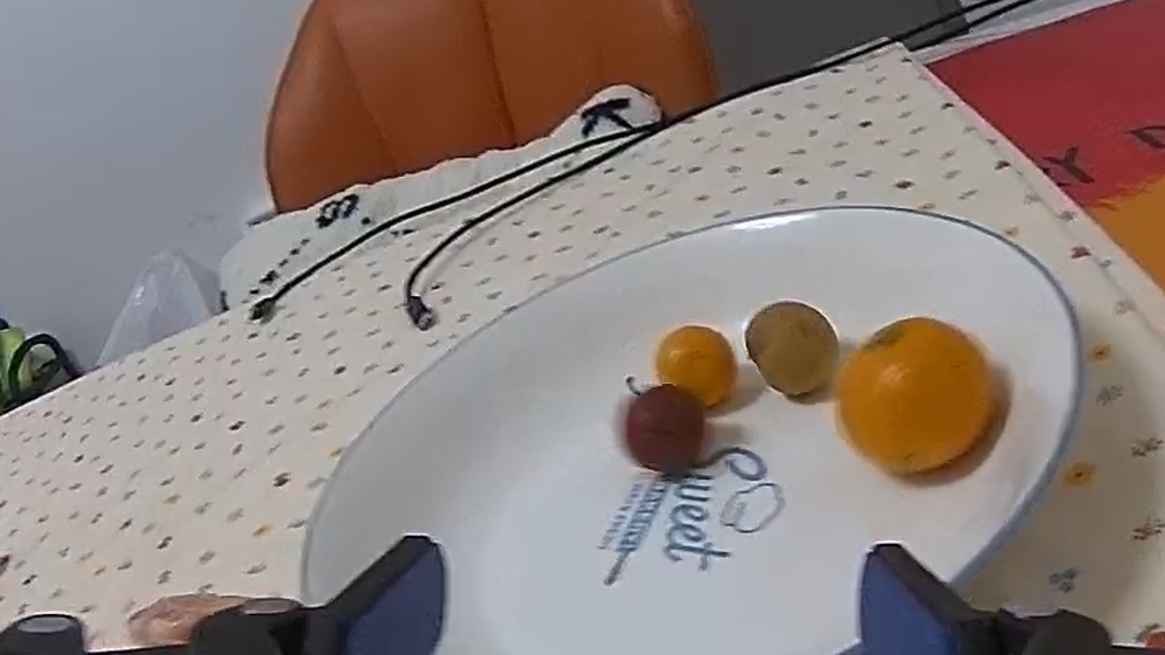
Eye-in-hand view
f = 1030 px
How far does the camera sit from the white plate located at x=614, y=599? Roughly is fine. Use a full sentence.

From the viewpoint of this photo, the white plate located at x=614, y=599 is 10 inches away.

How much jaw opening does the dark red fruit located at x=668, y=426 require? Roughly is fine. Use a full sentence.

The breadth of the dark red fruit located at x=668, y=426 is about 1 inch.

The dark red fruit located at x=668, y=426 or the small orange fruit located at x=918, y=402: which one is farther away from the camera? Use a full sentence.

Comparing the small orange fruit located at x=918, y=402 and the dark red fruit located at x=668, y=426, the more distant object is the dark red fruit.

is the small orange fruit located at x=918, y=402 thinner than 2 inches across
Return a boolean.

true

